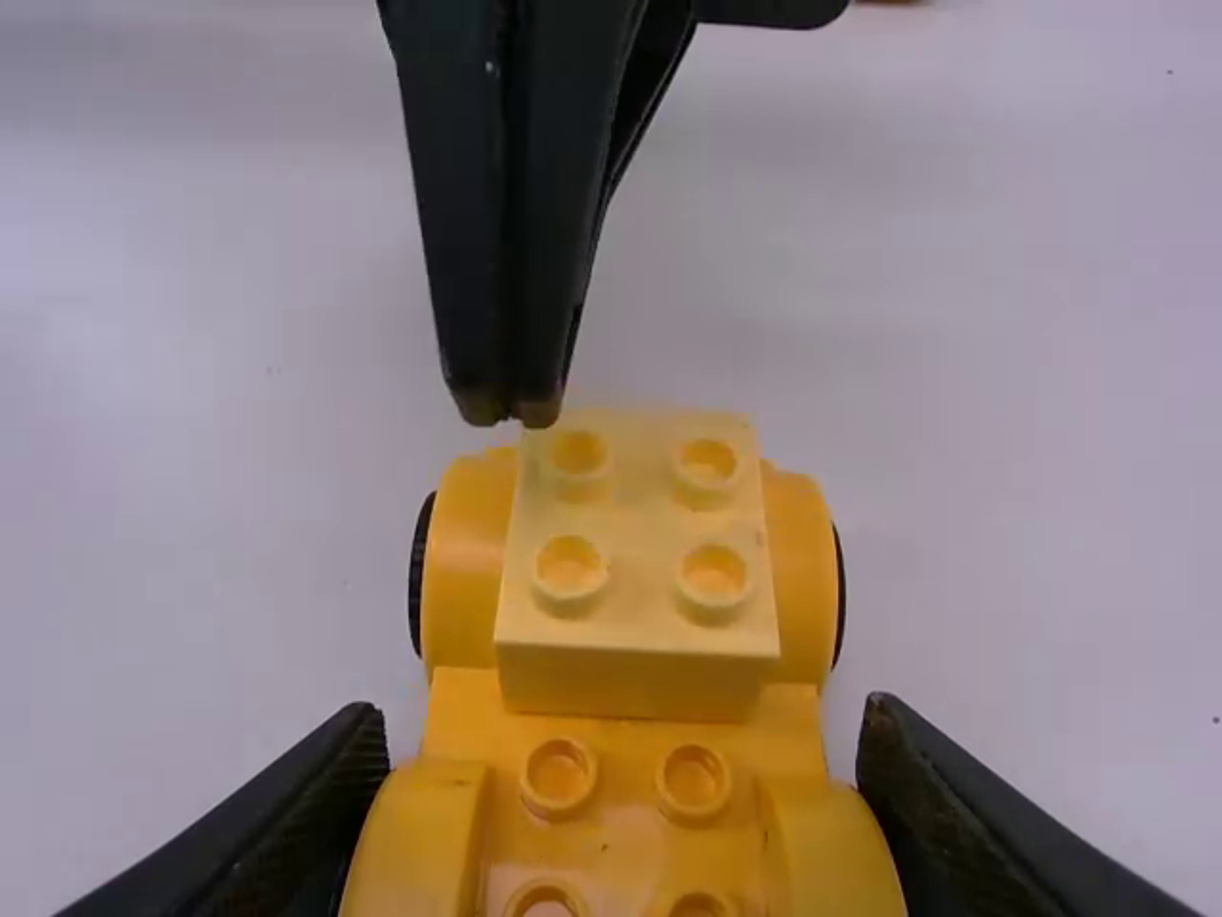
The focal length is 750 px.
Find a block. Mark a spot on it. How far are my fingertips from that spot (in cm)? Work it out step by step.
Where the fingertips would meet: pixel (618, 742), depth ≈ 9.5 cm
Block: pixel (638, 602), depth ≈ 8.5 cm
Ahead = object depth - fingertip depth = 8.5 - 9.5 = -1.0 cm
Right of the fingertips ≈ 0.2 cm
Down from the fingertips ≈ -1.9 cm
Distance = sqrt(ahead^2 + right^2 + down^2) = sqrt((-1.0)^2 + 0.2^2 + (-1.9)^2) = 2.2 cm
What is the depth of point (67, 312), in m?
0.175
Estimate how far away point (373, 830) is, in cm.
7.4
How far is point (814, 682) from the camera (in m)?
0.099
